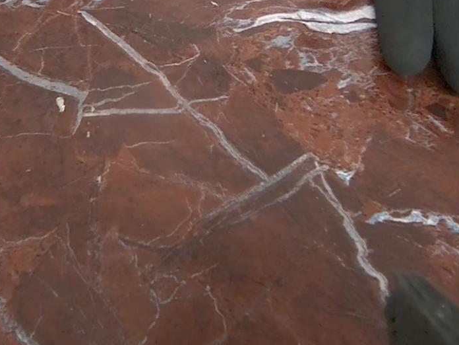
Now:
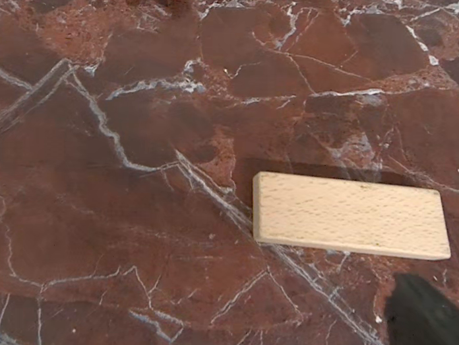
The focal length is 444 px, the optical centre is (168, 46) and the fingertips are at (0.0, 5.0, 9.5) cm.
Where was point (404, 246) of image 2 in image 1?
out of view
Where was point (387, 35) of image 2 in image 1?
out of view
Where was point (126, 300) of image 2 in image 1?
out of view
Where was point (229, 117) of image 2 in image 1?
out of view
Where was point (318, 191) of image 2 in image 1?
out of view
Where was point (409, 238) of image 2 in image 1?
out of view
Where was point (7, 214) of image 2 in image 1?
[228, 344]
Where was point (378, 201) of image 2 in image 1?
out of view
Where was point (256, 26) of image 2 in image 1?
out of view
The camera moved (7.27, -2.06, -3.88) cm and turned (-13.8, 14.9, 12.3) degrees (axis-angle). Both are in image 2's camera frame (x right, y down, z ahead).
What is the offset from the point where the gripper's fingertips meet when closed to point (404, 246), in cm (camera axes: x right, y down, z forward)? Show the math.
In image 1: out of view, so can't triangulate
Estimated depth ~ 20.6 cm
Right of the camera ~ 11.0 cm
Down from the camera ~ 8.7 cm
From the fingertips = (right, down, depth) - fingertips = (11.0, 8.7, 20.6) - (0.0, 5.0, 9.5) = (11.0, 3.7, 11.1) cm
Would closing now pinch that exact spot? no
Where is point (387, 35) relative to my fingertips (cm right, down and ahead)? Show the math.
In image 1: out of view, so can't triangulate
Estimated depth ~ 27.4 cm
Right of the camera = (x - centre x) * depth / focal length = (387 - 168) * 27.4 / 444 = 13.5 cm
Down from the camera = (y - centre y) * depth / focal length = (35 - 46) * 27.4 / 444 = -0.7 cm
From the fingertips = (right, down, depth) - fingertips = (13.5, -0.7, 27.4) - (0.0, 5.0, 9.5) = (13.5, -5.7, 17.9) cm
Would closing now pinch that exact spot? no
